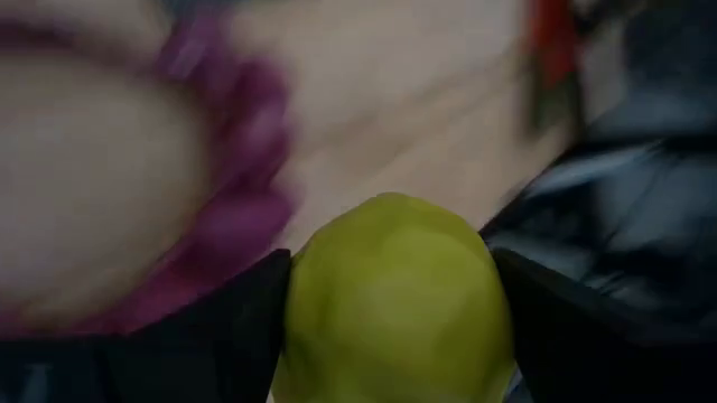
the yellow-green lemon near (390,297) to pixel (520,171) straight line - 49.8 centimetres.
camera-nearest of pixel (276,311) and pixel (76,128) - Pixel (276,311).
